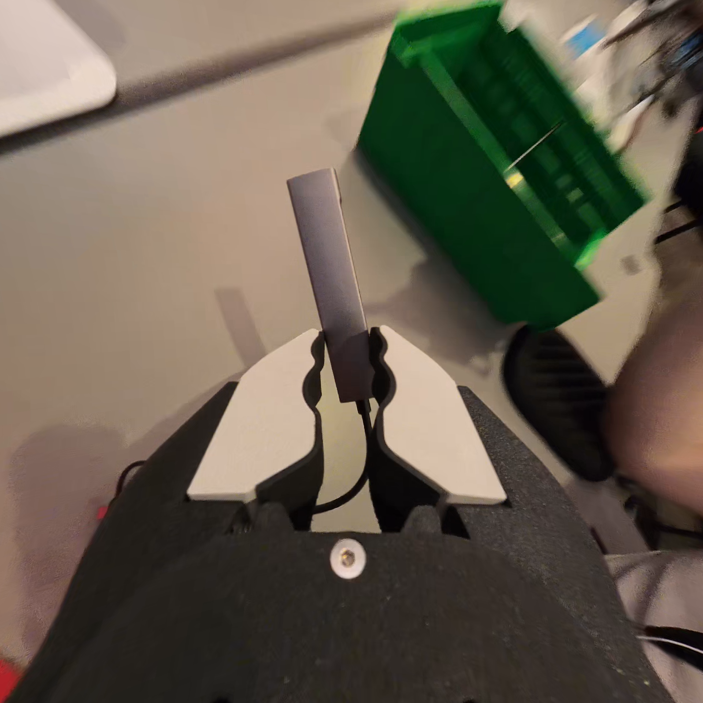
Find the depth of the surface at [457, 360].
304mm
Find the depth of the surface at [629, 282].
491mm
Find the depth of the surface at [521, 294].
298mm
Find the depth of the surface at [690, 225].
1271mm
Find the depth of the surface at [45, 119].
203mm
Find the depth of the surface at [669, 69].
954mm
